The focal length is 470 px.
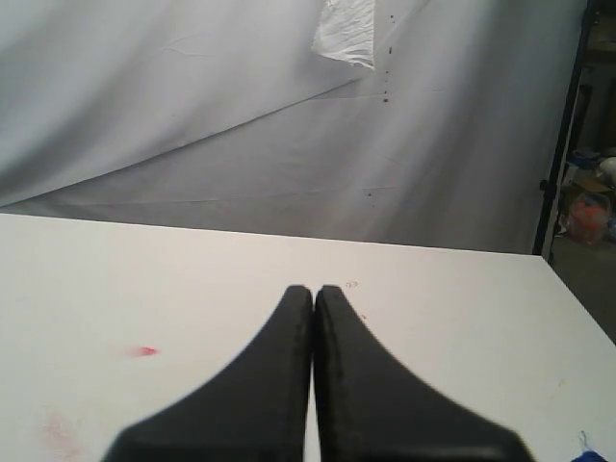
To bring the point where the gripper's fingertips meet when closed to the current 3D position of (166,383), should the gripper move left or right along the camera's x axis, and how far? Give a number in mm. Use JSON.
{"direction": "left", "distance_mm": 126}

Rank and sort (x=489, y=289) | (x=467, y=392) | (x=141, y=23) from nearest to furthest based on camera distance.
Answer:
(x=467, y=392) < (x=489, y=289) < (x=141, y=23)

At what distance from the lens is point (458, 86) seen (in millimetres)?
1163

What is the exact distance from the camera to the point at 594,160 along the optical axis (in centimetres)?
303.5

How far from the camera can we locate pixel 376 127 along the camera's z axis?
122.0 centimetres

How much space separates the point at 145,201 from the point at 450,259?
909mm

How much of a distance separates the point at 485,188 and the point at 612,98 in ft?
8.847

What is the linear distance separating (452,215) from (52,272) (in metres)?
1.006

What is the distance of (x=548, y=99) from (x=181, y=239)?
93.7 cm

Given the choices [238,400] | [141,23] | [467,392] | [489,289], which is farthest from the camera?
[141,23]

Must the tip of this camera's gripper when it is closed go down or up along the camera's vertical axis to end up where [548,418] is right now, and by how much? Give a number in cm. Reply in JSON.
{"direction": "down", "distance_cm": 14.2}

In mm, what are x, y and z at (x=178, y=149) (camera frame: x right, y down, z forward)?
(-340, -166, 1261)

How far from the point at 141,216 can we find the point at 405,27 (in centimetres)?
84.6

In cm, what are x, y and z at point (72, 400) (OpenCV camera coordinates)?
(-19.5, 15.7, 39.8)

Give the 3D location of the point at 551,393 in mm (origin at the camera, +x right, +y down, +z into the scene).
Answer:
(223, 165, 436)

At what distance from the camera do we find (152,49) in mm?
1158

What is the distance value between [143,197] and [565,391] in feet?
3.694

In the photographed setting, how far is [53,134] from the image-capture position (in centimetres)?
122.2

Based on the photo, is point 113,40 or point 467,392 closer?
point 467,392

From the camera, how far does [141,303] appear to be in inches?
21.15

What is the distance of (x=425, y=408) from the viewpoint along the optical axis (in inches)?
2.51

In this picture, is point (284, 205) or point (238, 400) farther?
point (284, 205)

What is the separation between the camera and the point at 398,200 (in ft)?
4.244

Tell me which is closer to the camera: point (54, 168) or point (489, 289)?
point (489, 289)

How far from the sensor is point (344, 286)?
23.60 inches

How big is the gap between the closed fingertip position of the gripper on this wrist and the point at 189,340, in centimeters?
39.3

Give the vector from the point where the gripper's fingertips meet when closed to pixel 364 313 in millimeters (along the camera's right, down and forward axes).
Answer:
(64, 82, 424)
